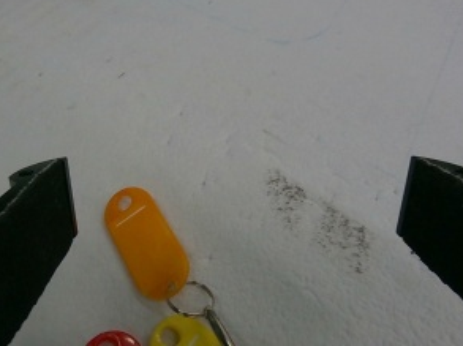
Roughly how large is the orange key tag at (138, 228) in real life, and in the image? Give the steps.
Physical size: about 4.8 cm
Edges: (119, 191), (174, 295)
Size in pixels = sqrt((174 - 119)^2 + (295 - 191)^2) = 118 px
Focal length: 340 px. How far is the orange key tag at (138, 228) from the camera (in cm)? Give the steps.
Depth = focal length * physical size / size in pixels = 340 * 4.8 / 118 = 13.8 cm
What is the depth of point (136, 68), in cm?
19.2
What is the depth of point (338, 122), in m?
0.177
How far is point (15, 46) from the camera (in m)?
0.197
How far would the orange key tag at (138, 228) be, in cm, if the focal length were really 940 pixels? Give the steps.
Depth = focal length * physical size / size in pixels = 940 * 4.8 / 118 = 38.2 cm
